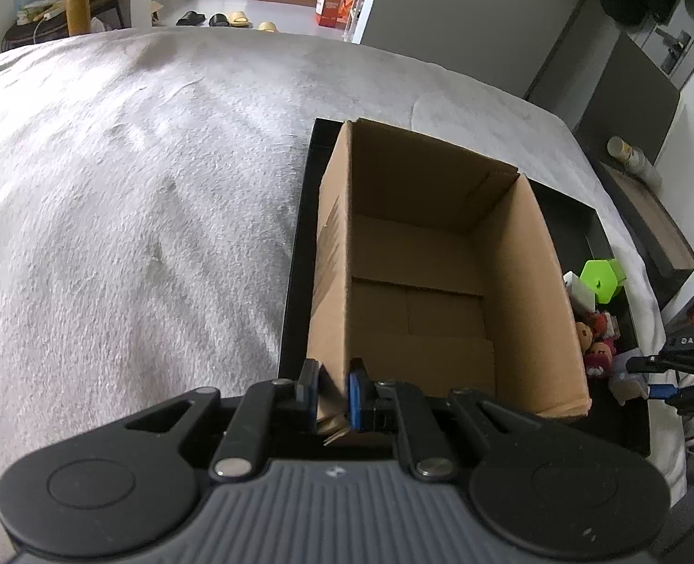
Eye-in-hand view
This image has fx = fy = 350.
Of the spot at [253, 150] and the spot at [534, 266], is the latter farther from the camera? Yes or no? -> no
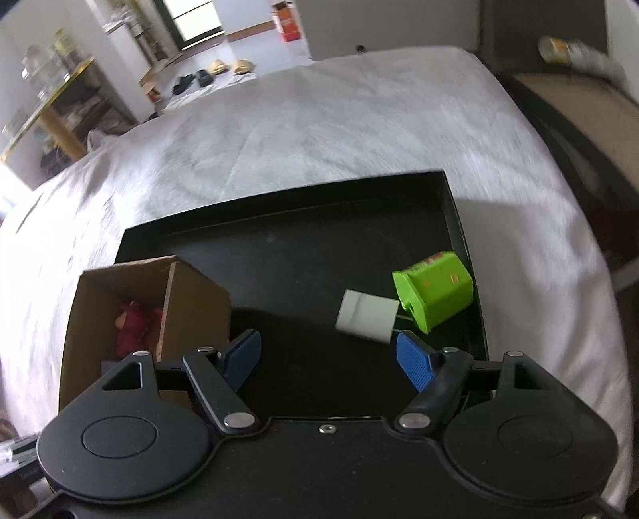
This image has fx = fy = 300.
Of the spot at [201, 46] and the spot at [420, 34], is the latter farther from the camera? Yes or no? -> no
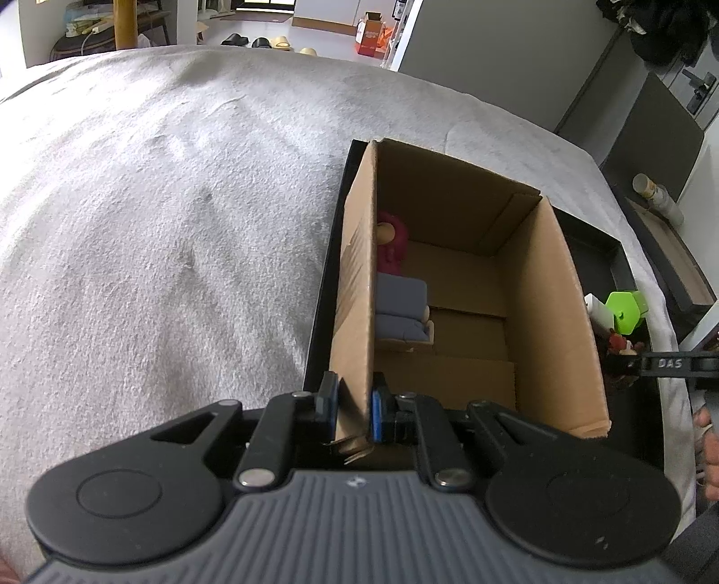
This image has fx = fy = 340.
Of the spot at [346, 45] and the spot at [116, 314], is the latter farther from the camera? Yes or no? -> no
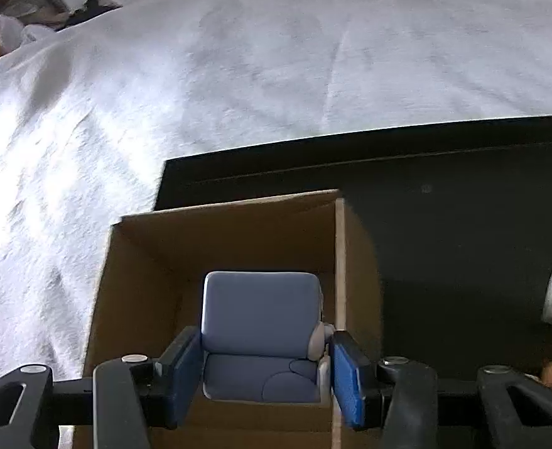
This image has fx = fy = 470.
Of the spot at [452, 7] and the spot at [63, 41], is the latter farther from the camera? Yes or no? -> yes
